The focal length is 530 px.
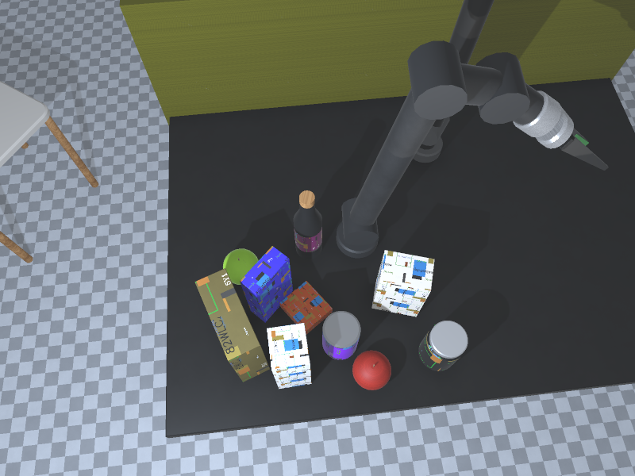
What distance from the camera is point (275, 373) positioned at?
93.0 centimetres

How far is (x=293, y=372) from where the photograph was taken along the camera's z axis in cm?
94.8

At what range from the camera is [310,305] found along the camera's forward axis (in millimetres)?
1122

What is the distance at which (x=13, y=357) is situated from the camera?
1.828 metres

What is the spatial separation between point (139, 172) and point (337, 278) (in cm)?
129.7

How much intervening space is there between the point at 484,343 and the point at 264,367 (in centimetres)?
46.6

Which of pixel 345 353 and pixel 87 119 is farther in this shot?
pixel 87 119

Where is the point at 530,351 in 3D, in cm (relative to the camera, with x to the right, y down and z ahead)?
(44.9, 24.0, 110.7)

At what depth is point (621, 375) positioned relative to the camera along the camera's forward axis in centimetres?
108.6

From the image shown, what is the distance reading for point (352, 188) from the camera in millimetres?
1280

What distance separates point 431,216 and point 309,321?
391mm

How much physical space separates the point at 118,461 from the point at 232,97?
1.205 meters

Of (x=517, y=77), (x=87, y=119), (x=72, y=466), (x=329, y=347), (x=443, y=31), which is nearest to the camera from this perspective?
(x=517, y=77)

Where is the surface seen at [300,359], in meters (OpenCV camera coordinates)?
(-0.030, 0.211, 0.909)

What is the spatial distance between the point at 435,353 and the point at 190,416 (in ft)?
1.645

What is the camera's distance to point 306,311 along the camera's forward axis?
111.6cm

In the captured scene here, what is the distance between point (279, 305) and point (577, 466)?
120.9cm

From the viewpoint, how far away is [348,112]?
1379 millimetres

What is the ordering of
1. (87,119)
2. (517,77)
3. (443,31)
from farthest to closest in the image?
(87,119)
(443,31)
(517,77)

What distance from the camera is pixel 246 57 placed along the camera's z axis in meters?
1.218

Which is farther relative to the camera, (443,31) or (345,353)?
(443,31)

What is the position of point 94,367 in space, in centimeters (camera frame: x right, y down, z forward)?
(-77.0, 44.7, 181.2)

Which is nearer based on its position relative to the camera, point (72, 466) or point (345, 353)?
point (345, 353)
